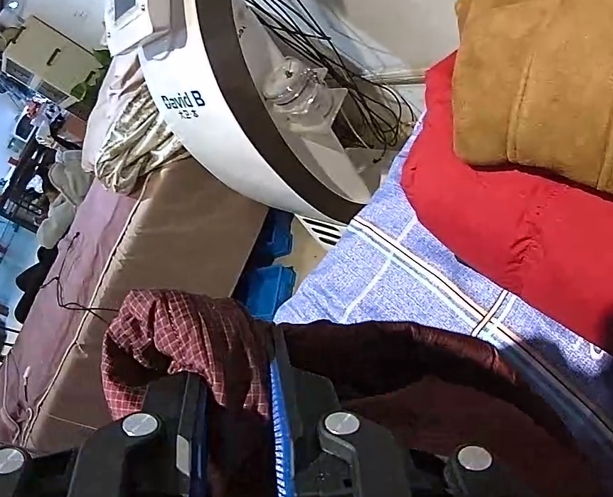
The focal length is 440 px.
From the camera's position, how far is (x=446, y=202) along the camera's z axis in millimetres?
312

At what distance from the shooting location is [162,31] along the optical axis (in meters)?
0.686

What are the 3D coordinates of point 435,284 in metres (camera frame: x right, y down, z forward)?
(0.143, 0.040, 0.468)

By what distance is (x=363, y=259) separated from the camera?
54.5cm

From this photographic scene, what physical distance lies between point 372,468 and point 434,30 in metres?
1.113

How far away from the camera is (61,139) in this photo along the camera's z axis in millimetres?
2745

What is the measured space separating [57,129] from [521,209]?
3.257 meters

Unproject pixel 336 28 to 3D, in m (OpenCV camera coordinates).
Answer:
(0.103, -0.619, 1.125)

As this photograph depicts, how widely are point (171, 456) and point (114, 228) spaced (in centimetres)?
129.7

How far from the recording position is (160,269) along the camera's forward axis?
1259 mm

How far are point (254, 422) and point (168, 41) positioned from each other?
845 mm

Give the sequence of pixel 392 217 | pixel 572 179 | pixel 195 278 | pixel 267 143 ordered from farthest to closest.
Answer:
pixel 195 278 > pixel 267 143 > pixel 392 217 > pixel 572 179

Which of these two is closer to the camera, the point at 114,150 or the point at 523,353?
the point at 523,353

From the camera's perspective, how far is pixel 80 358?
114.9cm

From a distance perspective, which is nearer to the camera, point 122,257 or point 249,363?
point 249,363

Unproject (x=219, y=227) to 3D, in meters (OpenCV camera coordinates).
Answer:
(-0.275, -0.066, 1.366)

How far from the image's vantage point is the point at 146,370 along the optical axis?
0.118 m

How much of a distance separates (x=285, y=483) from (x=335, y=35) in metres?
1.275

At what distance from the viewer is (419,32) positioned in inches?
39.40

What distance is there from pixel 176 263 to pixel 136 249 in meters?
0.140

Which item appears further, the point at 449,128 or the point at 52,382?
the point at 52,382

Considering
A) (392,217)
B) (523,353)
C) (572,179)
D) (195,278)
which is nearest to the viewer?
(572,179)

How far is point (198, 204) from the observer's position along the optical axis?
51.10 inches
